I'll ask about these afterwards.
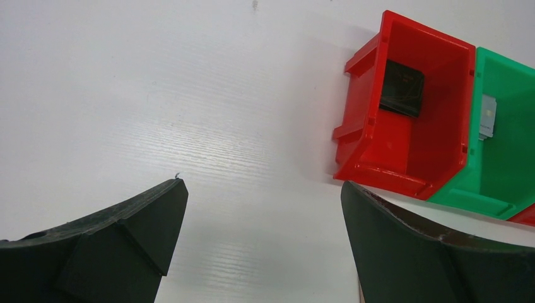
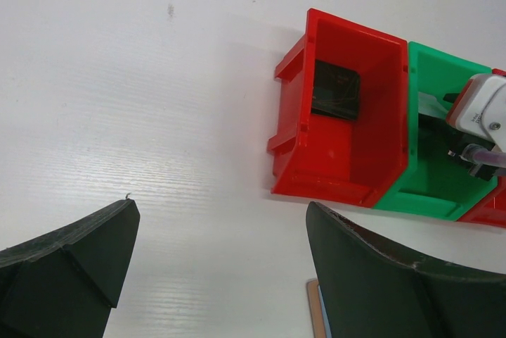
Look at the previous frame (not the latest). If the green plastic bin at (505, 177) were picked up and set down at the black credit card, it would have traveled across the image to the left.
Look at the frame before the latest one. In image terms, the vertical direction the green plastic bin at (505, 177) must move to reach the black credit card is up.
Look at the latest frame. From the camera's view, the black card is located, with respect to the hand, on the right.
